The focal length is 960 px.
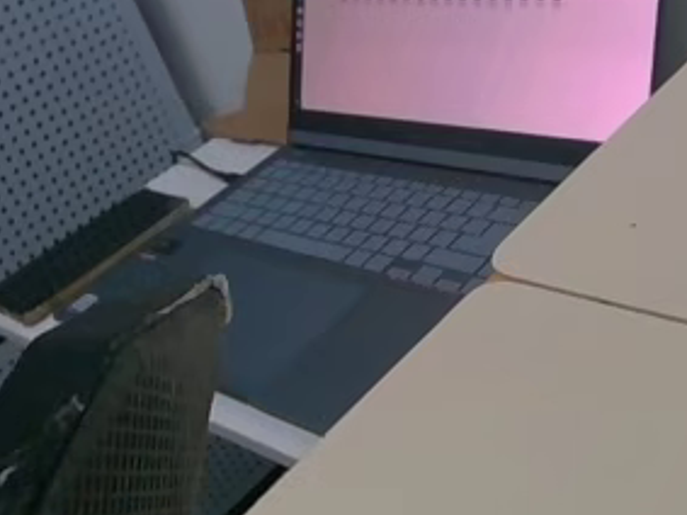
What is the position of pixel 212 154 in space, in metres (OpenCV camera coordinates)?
(-0.126, -0.103, 0.970)

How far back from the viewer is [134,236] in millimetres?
820

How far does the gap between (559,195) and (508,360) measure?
0.09m

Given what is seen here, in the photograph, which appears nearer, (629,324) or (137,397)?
(137,397)

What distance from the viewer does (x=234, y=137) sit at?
100.5 cm

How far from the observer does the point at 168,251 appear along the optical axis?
769mm

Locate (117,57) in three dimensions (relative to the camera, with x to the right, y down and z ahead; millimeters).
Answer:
(-270, -244, 1199)

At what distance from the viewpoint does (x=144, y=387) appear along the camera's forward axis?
8.1 centimetres

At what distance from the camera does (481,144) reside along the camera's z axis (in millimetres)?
729

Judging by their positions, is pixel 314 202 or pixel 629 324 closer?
pixel 629 324

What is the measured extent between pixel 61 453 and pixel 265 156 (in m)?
0.84

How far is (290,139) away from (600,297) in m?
0.61

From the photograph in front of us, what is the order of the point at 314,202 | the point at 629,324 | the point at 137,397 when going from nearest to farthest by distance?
1. the point at 137,397
2. the point at 629,324
3. the point at 314,202

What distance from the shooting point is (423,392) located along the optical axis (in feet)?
1.01

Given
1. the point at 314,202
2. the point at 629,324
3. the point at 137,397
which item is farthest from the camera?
the point at 314,202

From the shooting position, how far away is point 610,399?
0.28m

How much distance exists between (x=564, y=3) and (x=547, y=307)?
1.321ft

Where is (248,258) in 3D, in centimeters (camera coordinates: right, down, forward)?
(-6.6, 0.0, 71.2)

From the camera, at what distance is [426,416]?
0.30 m

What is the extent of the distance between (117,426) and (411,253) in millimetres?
577

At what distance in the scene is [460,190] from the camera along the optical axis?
27.74 inches

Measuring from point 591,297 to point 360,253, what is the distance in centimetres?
36.1
